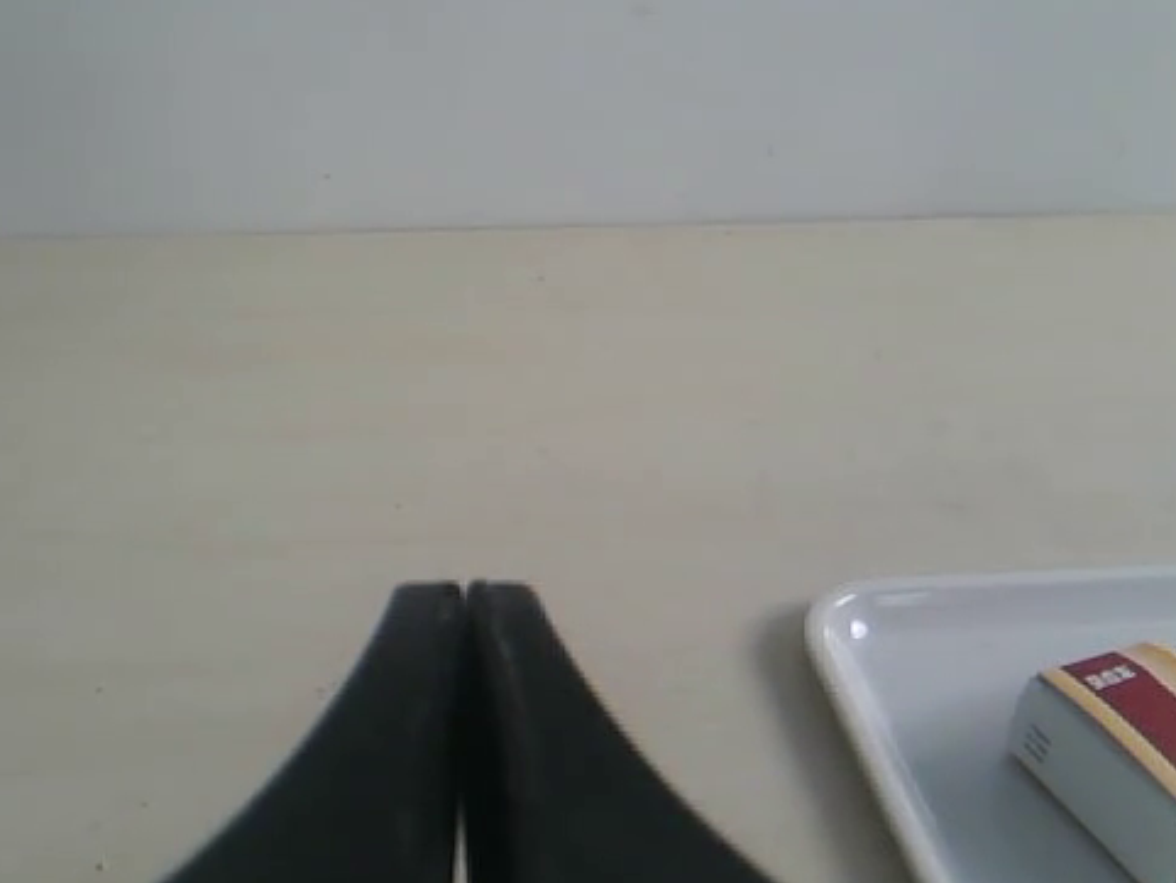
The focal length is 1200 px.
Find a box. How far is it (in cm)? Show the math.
Position in the image: (1133, 735)
Edges: (1129, 649), (1129, 871)
Span in the image = 871 − 649 = 222 px
Actual span ≈ 5.9 cm
Depth = focal length × actual span / span in the image = 1200 × 5.9 / 222 = 31.9 cm
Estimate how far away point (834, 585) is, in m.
0.423
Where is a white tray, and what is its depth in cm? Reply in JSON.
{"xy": [925, 661], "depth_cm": 39.0}
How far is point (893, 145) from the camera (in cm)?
68.0
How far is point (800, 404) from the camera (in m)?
0.528
